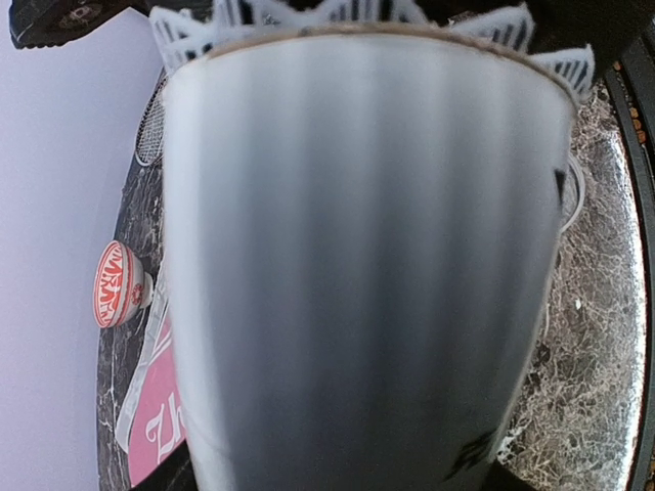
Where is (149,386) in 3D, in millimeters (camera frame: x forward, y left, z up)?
(350, 194, -160)

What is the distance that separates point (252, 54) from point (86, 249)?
2.191ft

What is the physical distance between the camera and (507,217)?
0.043 meters

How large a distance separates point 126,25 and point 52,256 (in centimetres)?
54.1

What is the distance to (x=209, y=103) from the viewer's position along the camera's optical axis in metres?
0.039

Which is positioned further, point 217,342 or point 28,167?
point 28,167

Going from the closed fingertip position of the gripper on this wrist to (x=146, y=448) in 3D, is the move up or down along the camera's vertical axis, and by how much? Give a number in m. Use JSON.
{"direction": "down", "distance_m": 0.186}

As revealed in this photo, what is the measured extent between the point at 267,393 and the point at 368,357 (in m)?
0.015

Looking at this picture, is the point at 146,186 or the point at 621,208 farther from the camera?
the point at 146,186

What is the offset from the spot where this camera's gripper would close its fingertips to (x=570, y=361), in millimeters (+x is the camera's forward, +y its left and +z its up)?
(53, -130, -6)

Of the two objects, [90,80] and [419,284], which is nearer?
[419,284]

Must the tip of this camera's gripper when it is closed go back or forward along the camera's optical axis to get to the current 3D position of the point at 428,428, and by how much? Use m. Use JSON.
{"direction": "back", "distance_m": 0.044}

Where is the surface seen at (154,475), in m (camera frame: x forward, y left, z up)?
(0.059, 0.036, -0.050)

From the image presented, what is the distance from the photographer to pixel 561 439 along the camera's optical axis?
136mm

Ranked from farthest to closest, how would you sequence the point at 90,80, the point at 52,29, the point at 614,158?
1. the point at 90,80
2. the point at 614,158
3. the point at 52,29

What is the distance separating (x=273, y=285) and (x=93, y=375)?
683mm

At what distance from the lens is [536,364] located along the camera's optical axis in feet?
0.513

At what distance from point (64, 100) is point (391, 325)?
0.747 metres

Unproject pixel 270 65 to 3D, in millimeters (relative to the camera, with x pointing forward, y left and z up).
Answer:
(37, 6, 21)

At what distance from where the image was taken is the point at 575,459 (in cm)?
12.7

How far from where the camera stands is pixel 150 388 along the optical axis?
13.73 inches

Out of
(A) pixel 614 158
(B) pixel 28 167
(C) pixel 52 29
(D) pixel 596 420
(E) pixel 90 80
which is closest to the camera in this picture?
(C) pixel 52 29

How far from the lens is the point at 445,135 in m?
0.040

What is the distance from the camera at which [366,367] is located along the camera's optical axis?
0.046m

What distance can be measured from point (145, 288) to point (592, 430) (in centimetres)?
46.5

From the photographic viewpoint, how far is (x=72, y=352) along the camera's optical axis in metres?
0.507

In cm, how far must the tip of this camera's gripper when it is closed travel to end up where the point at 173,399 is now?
30.9
